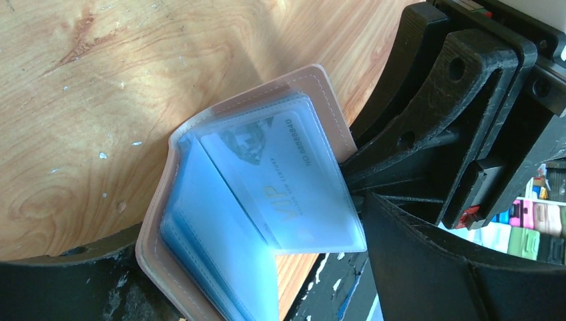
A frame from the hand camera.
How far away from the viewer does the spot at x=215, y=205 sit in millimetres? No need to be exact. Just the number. 122
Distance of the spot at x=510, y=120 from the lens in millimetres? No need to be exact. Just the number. 109
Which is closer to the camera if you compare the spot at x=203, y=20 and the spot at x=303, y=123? spot at x=303, y=123
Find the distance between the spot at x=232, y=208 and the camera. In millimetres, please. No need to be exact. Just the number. 136
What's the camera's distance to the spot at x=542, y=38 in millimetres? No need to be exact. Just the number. 93
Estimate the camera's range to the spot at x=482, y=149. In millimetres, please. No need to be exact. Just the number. 113
